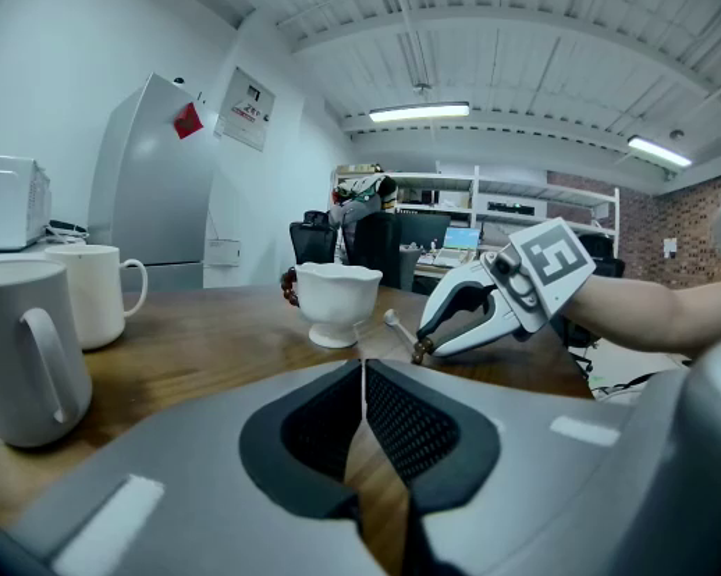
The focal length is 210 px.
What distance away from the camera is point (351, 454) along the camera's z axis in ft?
0.468

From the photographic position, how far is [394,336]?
370mm

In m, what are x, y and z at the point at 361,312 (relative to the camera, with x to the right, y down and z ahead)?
(0.001, 0.034, 0.293)

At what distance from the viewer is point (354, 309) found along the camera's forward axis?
0.282m

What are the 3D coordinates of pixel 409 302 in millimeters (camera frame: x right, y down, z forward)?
(141, 43, 595)

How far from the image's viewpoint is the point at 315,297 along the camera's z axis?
0.276m

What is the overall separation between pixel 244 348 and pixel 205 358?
5.5 cm

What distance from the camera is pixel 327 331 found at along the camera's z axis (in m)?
0.310

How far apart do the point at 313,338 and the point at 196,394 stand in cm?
17.7

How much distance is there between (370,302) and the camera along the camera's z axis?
30.2 cm

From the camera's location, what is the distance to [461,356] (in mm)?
289

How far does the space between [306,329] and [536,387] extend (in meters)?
0.357

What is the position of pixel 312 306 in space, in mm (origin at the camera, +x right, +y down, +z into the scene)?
(-65, 26, 283)

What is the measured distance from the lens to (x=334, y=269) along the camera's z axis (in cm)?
38.6

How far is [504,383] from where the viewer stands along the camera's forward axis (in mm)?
223

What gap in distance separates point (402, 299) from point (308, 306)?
15.54 inches

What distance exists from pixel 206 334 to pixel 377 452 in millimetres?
287
